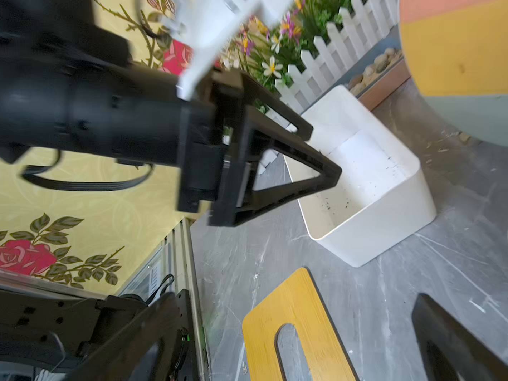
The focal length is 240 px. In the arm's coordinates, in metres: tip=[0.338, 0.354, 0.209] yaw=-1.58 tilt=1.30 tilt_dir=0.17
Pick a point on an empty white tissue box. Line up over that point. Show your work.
Empty white tissue box: pixel (385, 226)
Spot straight below the gripper: (414, 373)
Error right in the picture ≈ 0.019 m (as if seen from straight overhead; perspective puts the point's pixel left of the landing spot)
Error up in the picture ≈ 0.108 m
Picture right, in the arm's axes = (cos(yaw), sin(yaw)) = (cos(-1.58), sin(-1.58)) = (-0.009, -1.000)
Picture up, in the arm's axes = (-sin(yaw), cos(yaw)) = (1.000, -0.009)
Move = error right · picture right + error up · picture up = 0.019 · (-0.009, -1.000) + 0.108 · (1.000, -0.009) = (0.108, -0.020) m
Goal = tip + move = (0.338, 0.354) + (0.108, -0.020) = (0.446, 0.334) m
Distance to move = √(0.108² + (-0.020)²) = 0.110 m
Lined up already (within 0.02 m)? 0.110 ≥ 0.02, so no
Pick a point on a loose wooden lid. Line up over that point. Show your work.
Loose wooden lid: pixel (297, 323)
Spot straight below the gripper: (414, 373)
Error right in the picture ≈ -0.122 m
Error up in the picture ≈ 0.052 m
Picture right, in the arm's axes = (cos(yaw), sin(yaw)) = (cos(-1.58), sin(-1.58)) = (-0.009, -1.000)
Picture up, in the arm's axes = (-sin(yaw), cos(yaw)) = (1.000, -0.009)
Move = error right · picture right + error up · picture up = -0.122 · (-0.009, -1.000) + 0.052 · (1.000, -0.009) = (0.053, 0.122) m
Goal = tip + move = (0.338, 0.354) + (0.053, 0.122) = (0.391, 0.476) m
Distance to move = √(0.053² + 0.122²) = 0.133 m
Lined up already (within 0.02 m)? 0.133 ≥ 0.02, so no
